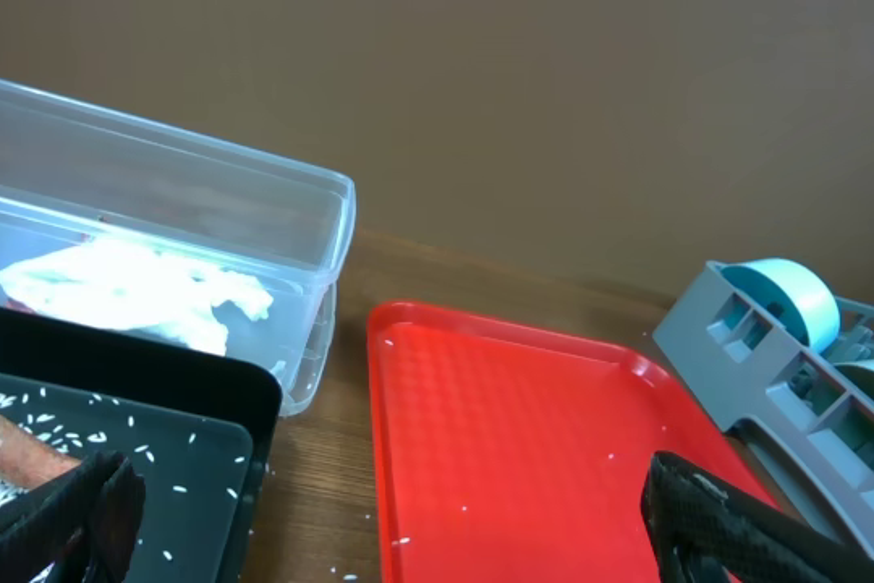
Work out how far left or right the black tray near 185,389 is from the claw.
11.9 centimetres left
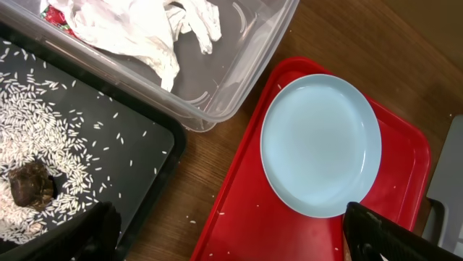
Work out how far left or right the pale blue plate near 320,137 is from the claw.
12.2 centimetres right
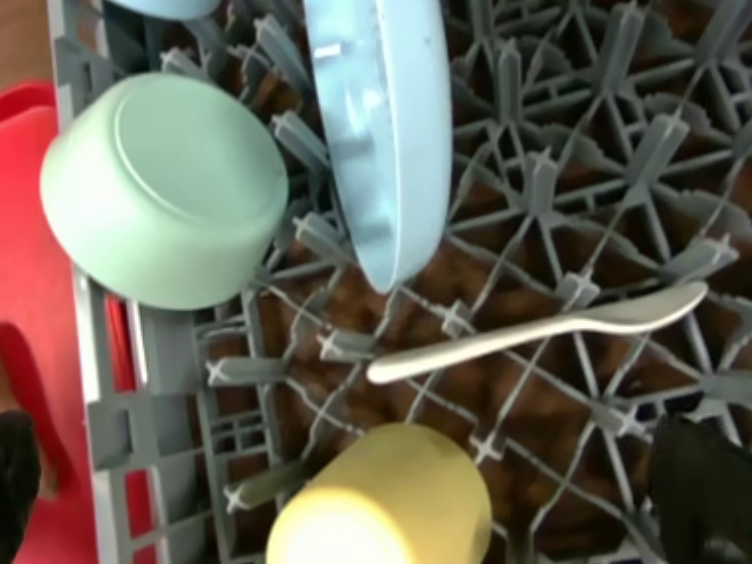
Work out how far left or right the yellow cup near 390,511 is from the claw.
1.6 centimetres right
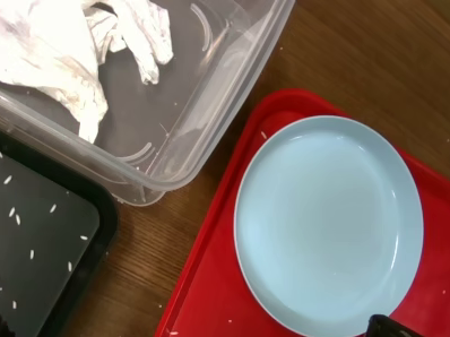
Work out how far left or right the black tray near 44,184 is from the claw.
10.2 centimetres left
